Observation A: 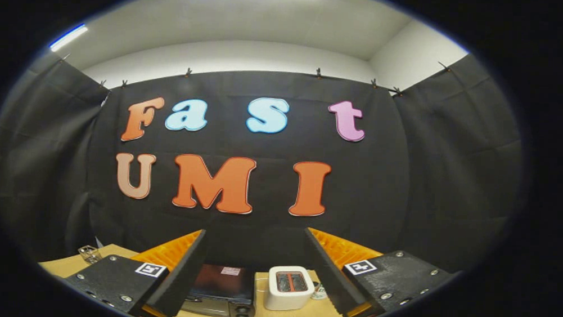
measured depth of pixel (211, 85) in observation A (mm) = 845
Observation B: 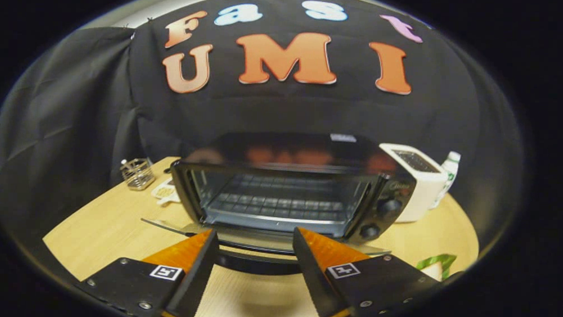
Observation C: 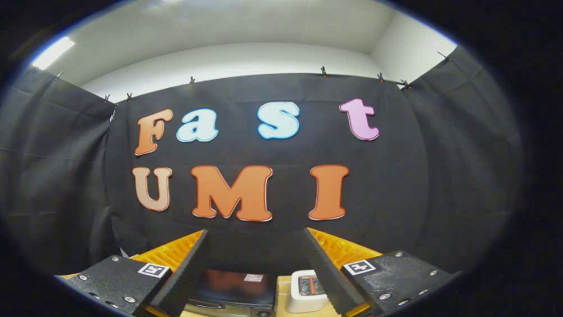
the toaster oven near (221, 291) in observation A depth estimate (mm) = 397
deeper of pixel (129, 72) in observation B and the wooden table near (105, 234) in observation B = pixel (129, 72) in observation B
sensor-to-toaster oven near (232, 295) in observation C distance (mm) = 426
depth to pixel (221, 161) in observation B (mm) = 255
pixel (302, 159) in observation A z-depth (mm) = 809
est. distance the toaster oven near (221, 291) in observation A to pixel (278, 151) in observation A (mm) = 666
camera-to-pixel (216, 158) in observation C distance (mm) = 785
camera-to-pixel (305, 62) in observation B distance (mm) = 566
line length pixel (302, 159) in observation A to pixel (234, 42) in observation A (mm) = 1629
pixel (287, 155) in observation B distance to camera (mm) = 287
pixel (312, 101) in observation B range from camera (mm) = 634
